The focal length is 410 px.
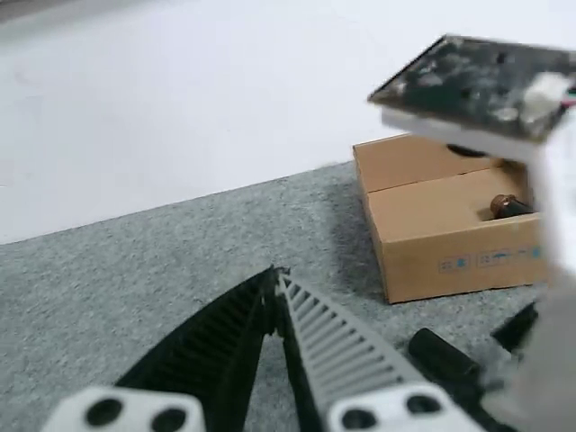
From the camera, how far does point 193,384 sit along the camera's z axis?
0.273 ft

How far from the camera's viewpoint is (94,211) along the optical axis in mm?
468

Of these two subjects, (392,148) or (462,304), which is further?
(392,148)

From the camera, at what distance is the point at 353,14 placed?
1.244ft

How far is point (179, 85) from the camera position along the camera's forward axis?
0.403m

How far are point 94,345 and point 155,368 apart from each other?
25.2 centimetres

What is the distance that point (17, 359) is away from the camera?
30.7 centimetres

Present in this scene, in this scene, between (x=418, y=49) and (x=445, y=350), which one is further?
(x=418, y=49)

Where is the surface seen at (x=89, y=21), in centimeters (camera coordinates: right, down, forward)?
(-18.2, -17.8, 37.0)

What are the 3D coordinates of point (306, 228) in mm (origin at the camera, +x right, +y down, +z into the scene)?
(15, 10, 362)

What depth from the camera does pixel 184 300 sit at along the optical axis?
31.9 centimetres

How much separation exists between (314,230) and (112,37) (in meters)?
0.259

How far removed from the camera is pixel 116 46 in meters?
0.382

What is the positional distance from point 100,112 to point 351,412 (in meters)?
0.420

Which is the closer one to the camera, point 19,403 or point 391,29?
point 19,403

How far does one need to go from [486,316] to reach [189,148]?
0.325 metres

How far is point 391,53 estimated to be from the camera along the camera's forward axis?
0.398 meters
